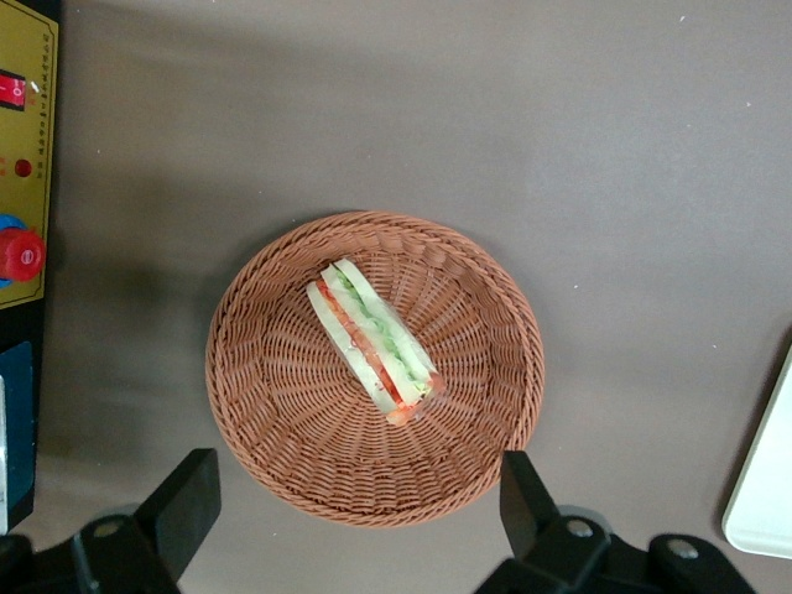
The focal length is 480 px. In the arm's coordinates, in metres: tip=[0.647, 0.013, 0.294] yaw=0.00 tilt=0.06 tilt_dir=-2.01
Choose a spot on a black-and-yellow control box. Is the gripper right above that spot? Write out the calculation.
Black-and-yellow control box: at (22, 149)
Going straight down, the gripper lands at: (390, 303)
Error right in the image ~ -0.284 m
Error up in the image ~ 0.126 m
Image right, in the arm's axes = (cos(yaw), sin(yaw)) = (cos(0.00), sin(0.00)) = (1.000, 0.000)
Image up, in the arm's axes = (-sin(yaw), cos(yaw)) = (0.000, 1.000)
Move = error right * image right + error up * image up = -0.284 * (1.000, 0.000) + 0.126 * (0.000, 1.000) = (-0.284, 0.126) m
Goal = tip + move = (0.647, 0.013) + (-0.284, 0.126) = (0.363, 0.139) m
Distance to move = sqrt((-0.284)**2 + 0.126**2) = 0.311 m
Lined up (within 0.02 m)? 0.311 >= 0.02, so no
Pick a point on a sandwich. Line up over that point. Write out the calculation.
Sandwich: at (371, 337)
Going straight down, the gripper lands at: (390, 303)
Error right in the image ~ -0.013 m
Error up in the image ~ -0.018 m
Image right, in the arm's axes = (cos(yaw), sin(yaw)) = (cos(0.00), sin(0.00)) = (1.000, 0.000)
Image up, in the arm's axes = (-sin(yaw), cos(yaw)) = (0.000, 1.000)
Move = error right * image right + error up * image up = -0.013 * (1.000, 0.000) + (-0.018) * (0.000, 1.000) = (-0.013, -0.018) m
Goal = tip + move = (0.647, 0.013) + (-0.013, -0.018) = (0.634, -0.005) m
Distance to move = sqrt((-0.013)**2 + (-0.018)**2) = 0.022 m
Already lined up (within 0.02 m)? 0.022 >= 0.02, so no
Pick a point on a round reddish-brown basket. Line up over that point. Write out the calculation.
Round reddish-brown basket: at (272, 408)
Going straight down, the gripper lands at: (390, 303)
Error right in the image ~ -0.119 m
Error up in the image ~ -0.115 m
Image right, in the arm's axes = (cos(yaw), sin(yaw)) = (cos(0.00), sin(0.00)) = (1.000, 0.000)
Image up, in the arm's axes = (-sin(yaw), cos(yaw)) = (0.000, 1.000)
Move = error right * image right + error up * image up = -0.119 * (1.000, 0.000) + (-0.115) * (0.000, 1.000) = (-0.119, -0.115) m
Goal = tip + move = (0.647, 0.013) + (-0.119, -0.115) = (0.528, -0.102) m
Distance to move = sqrt((-0.119)**2 + (-0.115)**2) = 0.165 m
Already lined up (within 0.02 m)? 0.165 >= 0.02, so no
